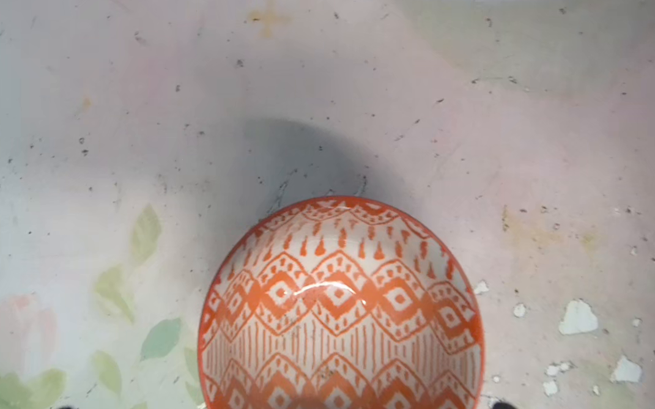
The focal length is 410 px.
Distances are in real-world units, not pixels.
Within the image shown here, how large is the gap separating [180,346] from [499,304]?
175mm

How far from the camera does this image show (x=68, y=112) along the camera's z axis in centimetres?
21.6

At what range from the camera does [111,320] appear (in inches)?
8.56

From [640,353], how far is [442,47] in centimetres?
18.8

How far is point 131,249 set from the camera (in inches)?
8.63

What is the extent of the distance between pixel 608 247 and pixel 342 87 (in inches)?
6.62

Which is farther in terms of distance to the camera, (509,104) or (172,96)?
(509,104)

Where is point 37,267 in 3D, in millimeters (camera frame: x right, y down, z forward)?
(-161, 32, 213)

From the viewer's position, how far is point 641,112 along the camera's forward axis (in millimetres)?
252

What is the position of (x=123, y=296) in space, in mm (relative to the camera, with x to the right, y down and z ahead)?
(-113, 47, 218)

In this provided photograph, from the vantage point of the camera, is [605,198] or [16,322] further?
[605,198]

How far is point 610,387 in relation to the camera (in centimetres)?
24.6

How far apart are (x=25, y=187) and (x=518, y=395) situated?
0.291 metres

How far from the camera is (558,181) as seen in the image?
0.246 metres

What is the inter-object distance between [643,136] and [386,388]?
0.646 ft

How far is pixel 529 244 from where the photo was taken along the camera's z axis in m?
0.243

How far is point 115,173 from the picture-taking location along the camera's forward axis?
21.9 centimetres

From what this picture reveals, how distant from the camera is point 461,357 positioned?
18.3 cm

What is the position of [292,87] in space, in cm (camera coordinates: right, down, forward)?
(-2.1, -6.3, 23.0)

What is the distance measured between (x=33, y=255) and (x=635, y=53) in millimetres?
356

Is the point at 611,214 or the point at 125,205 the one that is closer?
the point at 125,205
